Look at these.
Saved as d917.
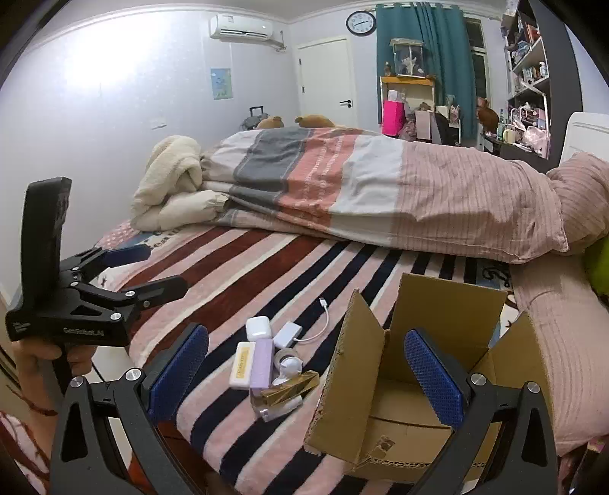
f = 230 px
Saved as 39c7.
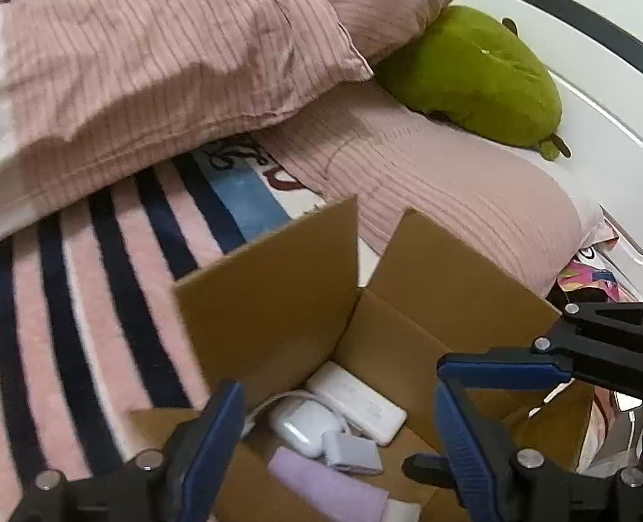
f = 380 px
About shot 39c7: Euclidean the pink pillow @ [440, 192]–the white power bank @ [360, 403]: 26cm.
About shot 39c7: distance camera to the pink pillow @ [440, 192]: 42cm.
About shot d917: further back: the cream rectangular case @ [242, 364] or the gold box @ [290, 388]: The cream rectangular case.
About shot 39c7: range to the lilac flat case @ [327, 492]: 21cm.
